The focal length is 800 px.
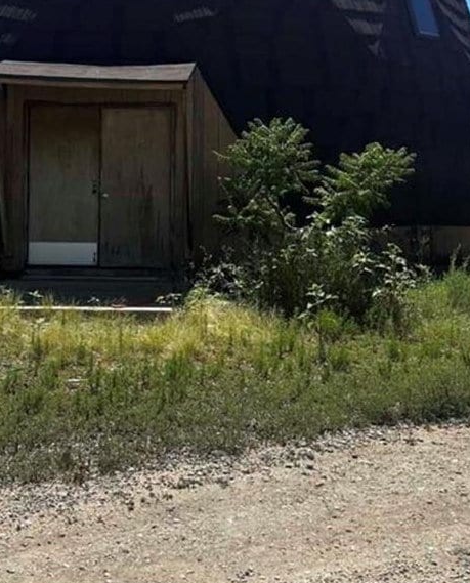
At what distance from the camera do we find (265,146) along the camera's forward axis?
33.0ft

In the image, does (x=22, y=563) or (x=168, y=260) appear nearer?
(x=22, y=563)

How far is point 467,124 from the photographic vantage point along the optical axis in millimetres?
13856

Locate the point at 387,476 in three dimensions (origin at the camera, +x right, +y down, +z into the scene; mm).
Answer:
(788, 954, 4391)

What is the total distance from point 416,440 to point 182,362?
1929mm

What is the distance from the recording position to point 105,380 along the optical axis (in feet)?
18.9

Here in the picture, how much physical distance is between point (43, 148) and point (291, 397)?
710 centimetres

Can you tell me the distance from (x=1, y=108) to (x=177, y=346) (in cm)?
583

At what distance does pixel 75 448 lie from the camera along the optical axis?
14.7ft

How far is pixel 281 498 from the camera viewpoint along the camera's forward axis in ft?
13.3

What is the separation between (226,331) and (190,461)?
295 centimetres

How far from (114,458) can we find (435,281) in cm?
740

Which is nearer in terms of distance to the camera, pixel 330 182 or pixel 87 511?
pixel 87 511

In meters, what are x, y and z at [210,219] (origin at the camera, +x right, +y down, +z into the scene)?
(-0.35, -1.01, 11.19)

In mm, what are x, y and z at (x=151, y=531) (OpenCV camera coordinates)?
(-375, 1044, 3649)

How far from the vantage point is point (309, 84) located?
1234 cm

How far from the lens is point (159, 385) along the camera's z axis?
5672 mm

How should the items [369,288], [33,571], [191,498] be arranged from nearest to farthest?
[33,571], [191,498], [369,288]

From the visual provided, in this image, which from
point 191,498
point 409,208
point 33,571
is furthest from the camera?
point 409,208

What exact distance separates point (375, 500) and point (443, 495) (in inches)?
14.7

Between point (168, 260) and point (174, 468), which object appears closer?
point (174, 468)

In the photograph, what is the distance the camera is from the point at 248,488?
416 centimetres

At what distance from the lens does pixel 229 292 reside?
8.97 m
